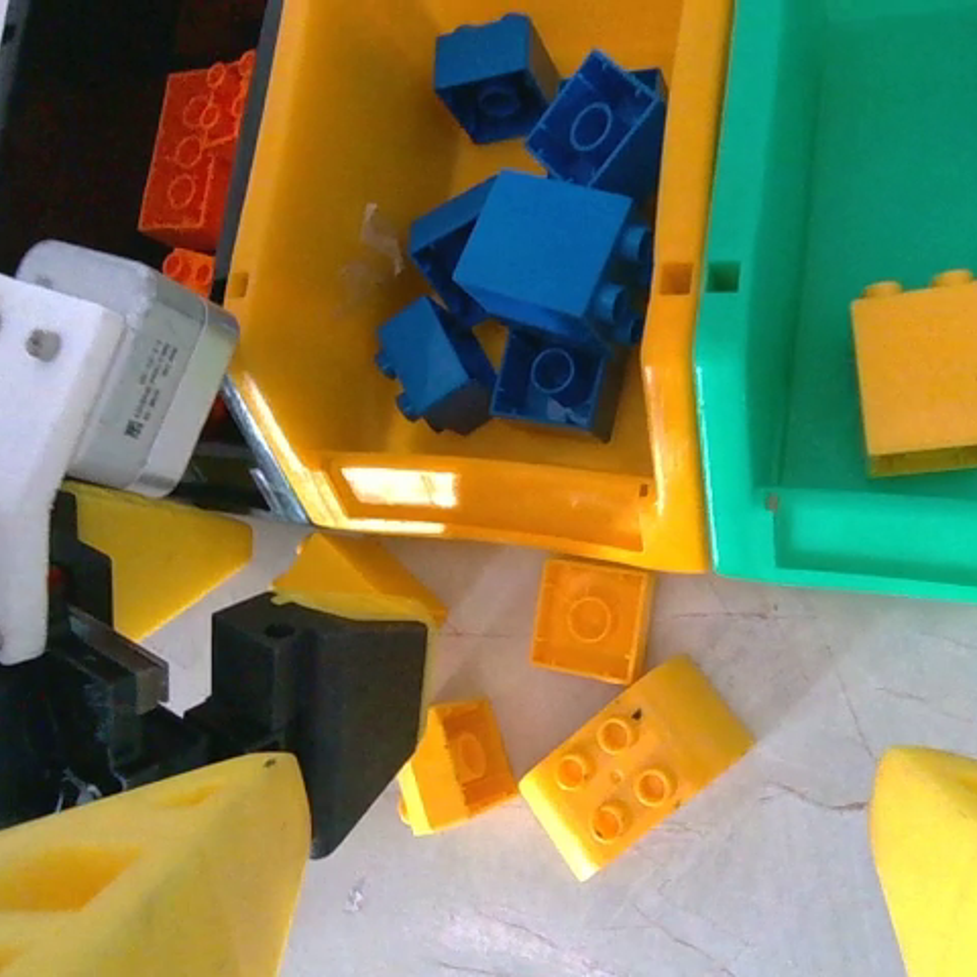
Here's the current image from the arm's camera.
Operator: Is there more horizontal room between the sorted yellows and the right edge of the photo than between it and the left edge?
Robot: No
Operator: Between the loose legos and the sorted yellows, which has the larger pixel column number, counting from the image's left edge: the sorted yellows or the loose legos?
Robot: The sorted yellows
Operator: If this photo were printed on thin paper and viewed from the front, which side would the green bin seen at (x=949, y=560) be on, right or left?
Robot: Right
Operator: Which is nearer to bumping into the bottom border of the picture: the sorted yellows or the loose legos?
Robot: The loose legos
